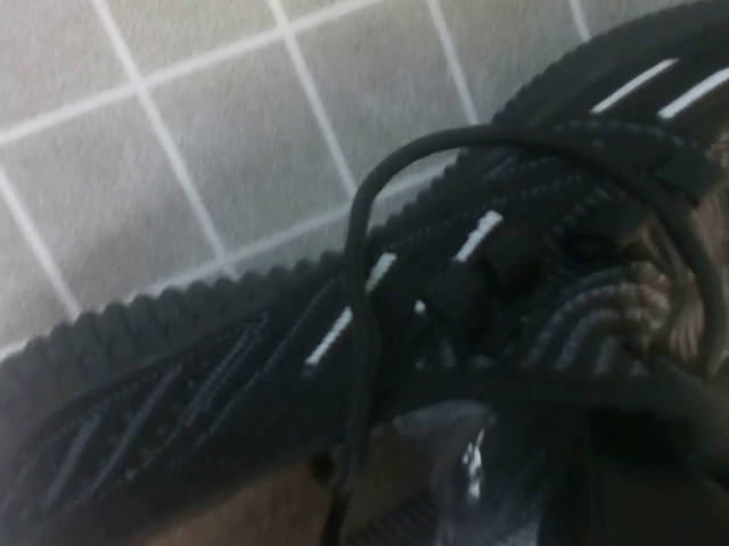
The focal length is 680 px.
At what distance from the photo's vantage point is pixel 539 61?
18.9cm

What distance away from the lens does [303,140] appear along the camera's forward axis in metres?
0.177

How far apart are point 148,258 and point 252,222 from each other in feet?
0.090

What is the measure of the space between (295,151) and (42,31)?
0.210 feet

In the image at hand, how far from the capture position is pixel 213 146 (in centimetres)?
17.2

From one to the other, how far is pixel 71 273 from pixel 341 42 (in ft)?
0.292

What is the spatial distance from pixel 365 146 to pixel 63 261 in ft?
0.266

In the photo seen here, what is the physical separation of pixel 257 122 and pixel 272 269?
0.123ft

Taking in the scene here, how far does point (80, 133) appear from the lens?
165 millimetres

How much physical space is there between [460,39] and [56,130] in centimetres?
10.4

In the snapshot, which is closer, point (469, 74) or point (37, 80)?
point (37, 80)

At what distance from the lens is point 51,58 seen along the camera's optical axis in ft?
0.526

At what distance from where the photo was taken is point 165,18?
0.540ft

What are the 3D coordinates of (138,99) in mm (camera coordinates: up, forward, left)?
(44, 166, 52)

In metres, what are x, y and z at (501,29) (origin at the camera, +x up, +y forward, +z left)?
(0.067, 0.185, -0.039)

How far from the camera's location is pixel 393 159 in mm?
183

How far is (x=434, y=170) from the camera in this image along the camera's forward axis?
7.36 inches

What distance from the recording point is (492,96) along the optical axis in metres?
0.188

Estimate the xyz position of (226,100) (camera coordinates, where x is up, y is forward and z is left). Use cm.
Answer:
(4.5, 17.1, 3.2)
